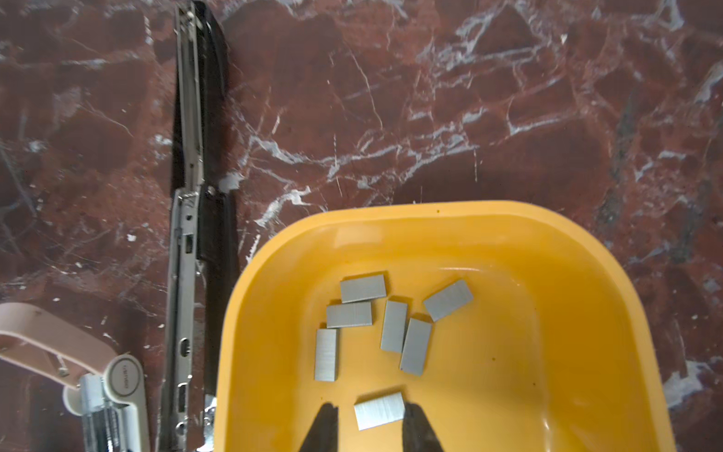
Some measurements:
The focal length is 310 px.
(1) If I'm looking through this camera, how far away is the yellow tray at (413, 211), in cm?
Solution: 13.3 cm.
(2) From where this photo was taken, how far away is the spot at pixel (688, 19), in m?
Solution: 0.211 m.
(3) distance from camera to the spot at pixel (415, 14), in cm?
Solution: 24.0 cm.
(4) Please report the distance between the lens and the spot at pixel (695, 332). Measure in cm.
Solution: 16.4 cm.
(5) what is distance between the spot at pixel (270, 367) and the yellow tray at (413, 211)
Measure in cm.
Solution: 10.2 cm.
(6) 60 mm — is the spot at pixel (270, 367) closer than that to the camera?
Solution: No.
